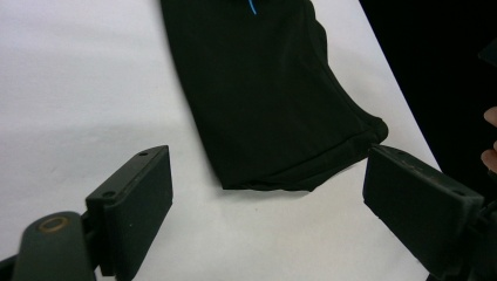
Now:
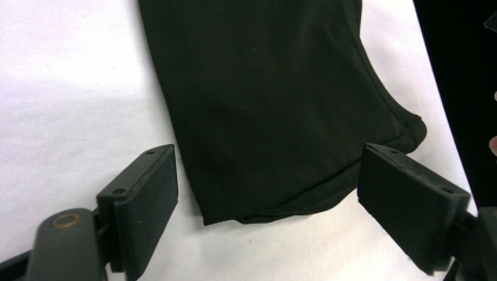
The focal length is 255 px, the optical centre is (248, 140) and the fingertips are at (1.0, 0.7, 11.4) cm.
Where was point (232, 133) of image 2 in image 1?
[237, 126]
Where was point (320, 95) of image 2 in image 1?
[299, 103]
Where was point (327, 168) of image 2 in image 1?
[309, 151]
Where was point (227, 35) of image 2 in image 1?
[229, 64]
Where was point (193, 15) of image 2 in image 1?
[206, 52]
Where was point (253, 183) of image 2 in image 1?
[255, 160]
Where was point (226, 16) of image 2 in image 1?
[227, 52]
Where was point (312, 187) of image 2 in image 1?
[298, 164]
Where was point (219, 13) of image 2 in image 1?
[223, 50]
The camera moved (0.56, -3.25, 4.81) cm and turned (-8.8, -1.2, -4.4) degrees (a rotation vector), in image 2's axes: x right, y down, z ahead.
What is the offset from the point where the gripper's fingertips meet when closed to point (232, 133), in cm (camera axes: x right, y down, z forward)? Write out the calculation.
In image 1: (237, 126)
Lens distortion: small
Without the rotation = (237, 126) rotated by (8.8, 1.2, 4.4) degrees = (245, 86)
Disparity in y = 86 − 133 = -47 px
Pixels from centre = 86 − 140 = -54 px
Depth = (focal length × move down − pixels from centre × move ahead) / disparity = (255 × (-3.25) − (-54) × 4.81) / (-47) = (-828.75 − (-259.74)) / (-47) = -569.01 / (-47) = 12.1 cm
Right of the camera = (x − centre x) × depth / focal length = (232 − 248) × 12.1 / 255 = -0.8 cm
Down from the camera = (y − centre y) × depth / focal length = (133 − 140) × 12.1 / 255 = -0.3 cm
From the fingertips = (right, down, depth) − fingertips = (-0.8, -0.3, 12.1) − (1.0, 0.7, 11.4) = (-1.8, -1.0, 0.7) cm
Is that point where the fingertips would close? maybe
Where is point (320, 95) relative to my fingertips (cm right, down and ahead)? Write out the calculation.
In image 1: (299, 103)
Lens distortion: small
Without the rotation = (299, 103) rotated by (8.8, 1.2, 4.4) degrees = (311, 66)
Disparity in y = 66 − 95 = -29 px
Pixels from centre = 66 − 140 = -74 px
Depth = (focal length × move down − pixels from centre × move ahead) / disparity = (255 × (-3.25) − (-74) × 4.81) / (-29) = (-828.75 − (-355.94)) / (-29) = -472.81 / (-29) = 16.3 cm
Right of the camera = (x − centre x) × depth / focal length = (320 − 248) × 16.3 / 255 = 4.6 cm
Down from the camera = (y − centre y) × depth / focal length = (95 − 140) × 16.3 / 255 = -2.9 cm
From the fingertips = (right, down, depth) − fingertips = (4.6, -2.9, 16.3) − (1.0, 0.7, 11.4) = (3.6, -3.6, 4.9) cm
Is that point where the fingertips would close? no
